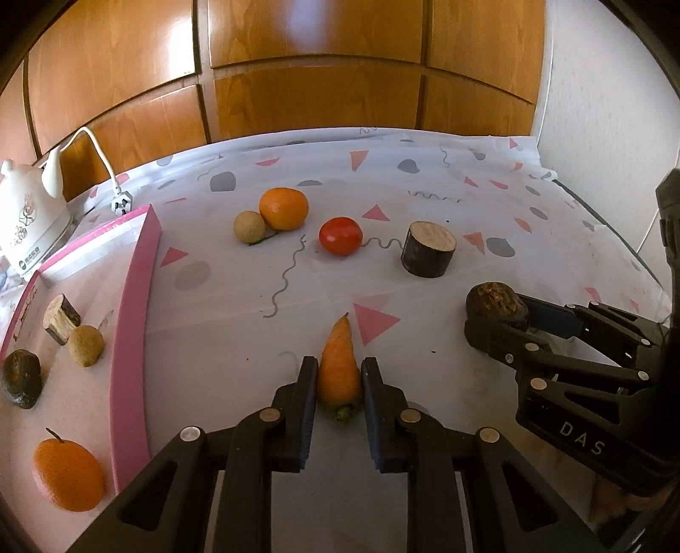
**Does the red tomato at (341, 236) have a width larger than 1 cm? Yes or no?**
Yes

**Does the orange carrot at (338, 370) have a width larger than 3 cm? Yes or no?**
No

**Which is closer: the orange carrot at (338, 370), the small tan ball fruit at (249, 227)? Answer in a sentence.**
Of the two, the orange carrot at (338, 370) and the small tan ball fruit at (249, 227), the one nearest the camera is the orange carrot.

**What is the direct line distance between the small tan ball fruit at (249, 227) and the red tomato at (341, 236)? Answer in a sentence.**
The estimated distance from the red tomato at (341, 236) to the small tan ball fruit at (249, 227) is 7.1 cm.

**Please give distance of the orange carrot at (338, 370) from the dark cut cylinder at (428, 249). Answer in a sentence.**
A string stretched from the orange carrot at (338, 370) to the dark cut cylinder at (428, 249) would measure 9.7 cm.

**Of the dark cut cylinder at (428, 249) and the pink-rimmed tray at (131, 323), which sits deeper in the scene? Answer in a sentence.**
Out of the dark cut cylinder at (428, 249) and the pink-rimmed tray at (131, 323), the one further from the camera is the dark cut cylinder.

